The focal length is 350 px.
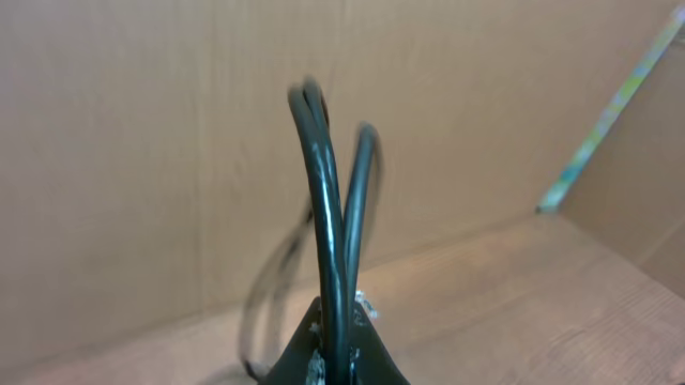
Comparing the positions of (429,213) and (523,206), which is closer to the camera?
(429,213)

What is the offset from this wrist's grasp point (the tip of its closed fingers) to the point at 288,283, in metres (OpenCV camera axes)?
(-0.085, 0.108, 0.449)

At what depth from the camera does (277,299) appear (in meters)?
0.53

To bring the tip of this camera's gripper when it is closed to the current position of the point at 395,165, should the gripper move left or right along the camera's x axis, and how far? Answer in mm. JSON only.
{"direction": "right", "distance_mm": 77}

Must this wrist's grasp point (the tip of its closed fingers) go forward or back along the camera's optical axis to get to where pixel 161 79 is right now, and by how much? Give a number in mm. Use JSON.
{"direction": "forward", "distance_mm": 203}

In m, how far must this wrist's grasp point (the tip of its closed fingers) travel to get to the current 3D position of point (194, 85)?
0.29

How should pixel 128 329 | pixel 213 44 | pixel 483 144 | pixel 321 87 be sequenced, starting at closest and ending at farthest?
pixel 213 44
pixel 321 87
pixel 128 329
pixel 483 144

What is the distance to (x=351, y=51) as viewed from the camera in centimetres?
37.3

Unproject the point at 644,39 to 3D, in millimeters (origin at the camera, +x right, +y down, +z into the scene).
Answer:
(561, -288, 642)

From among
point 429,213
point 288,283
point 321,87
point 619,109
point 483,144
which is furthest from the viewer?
point 619,109

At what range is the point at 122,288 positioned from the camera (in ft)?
1.30

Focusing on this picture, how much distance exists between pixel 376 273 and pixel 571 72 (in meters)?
0.48

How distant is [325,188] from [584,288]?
80.3 cm

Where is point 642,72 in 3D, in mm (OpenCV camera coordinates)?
(615, -250, 708)

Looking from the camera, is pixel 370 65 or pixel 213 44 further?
pixel 370 65

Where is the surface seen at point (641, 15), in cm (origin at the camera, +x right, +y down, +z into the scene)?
(51.2, -30.6, 59.2)

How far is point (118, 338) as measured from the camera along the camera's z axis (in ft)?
1.42

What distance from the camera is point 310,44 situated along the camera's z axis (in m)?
0.35

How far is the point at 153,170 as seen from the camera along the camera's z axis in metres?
0.34

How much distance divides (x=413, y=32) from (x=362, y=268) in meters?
0.39

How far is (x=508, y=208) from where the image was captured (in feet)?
2.55

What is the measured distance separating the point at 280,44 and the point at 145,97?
0.431 feet

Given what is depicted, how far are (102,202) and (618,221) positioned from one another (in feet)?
3.22

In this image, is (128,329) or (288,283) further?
(288,283)

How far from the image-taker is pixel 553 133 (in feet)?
2.23

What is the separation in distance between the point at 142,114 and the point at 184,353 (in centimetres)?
30.5

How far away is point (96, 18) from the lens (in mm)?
255
